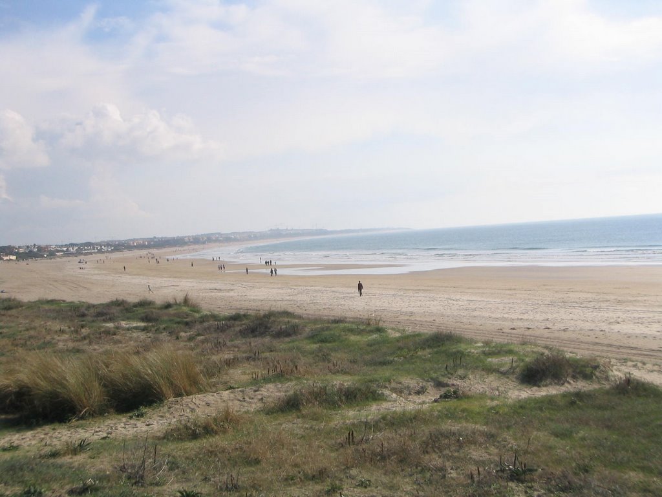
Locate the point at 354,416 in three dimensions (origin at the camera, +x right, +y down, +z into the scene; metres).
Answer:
(0.37, 2.61, 7.41)

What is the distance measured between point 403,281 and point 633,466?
35.4m

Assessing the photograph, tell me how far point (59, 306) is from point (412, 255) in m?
60.4

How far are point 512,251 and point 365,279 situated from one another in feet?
137

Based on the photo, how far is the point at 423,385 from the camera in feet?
30.3

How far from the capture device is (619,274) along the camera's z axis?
1547 inches

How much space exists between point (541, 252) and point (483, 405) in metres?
70.1

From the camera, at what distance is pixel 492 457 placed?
5562 millimetres

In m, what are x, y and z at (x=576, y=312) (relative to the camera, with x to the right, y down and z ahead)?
(11.37, 2.97, 21.97)

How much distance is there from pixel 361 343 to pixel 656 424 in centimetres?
861

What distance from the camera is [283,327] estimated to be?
675 inches

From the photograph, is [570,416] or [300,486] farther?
[570,416]

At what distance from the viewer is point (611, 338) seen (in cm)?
1605

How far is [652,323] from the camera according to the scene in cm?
1861

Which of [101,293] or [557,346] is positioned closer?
[557,346]

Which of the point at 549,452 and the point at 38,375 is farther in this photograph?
the point at 38,375

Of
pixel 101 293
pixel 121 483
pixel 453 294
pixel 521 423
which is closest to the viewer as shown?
pixel 121 483

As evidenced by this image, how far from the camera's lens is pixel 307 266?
65.2m

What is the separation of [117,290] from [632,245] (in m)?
73.1

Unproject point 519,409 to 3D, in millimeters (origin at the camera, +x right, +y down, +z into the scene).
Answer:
(3003, 2560, 7574)

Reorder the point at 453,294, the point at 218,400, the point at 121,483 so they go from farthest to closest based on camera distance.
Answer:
the point at 453,294
the point at 218,400
the point at 121,483

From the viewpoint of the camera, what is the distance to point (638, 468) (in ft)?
17.1

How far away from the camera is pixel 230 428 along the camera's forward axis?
679 centimetres
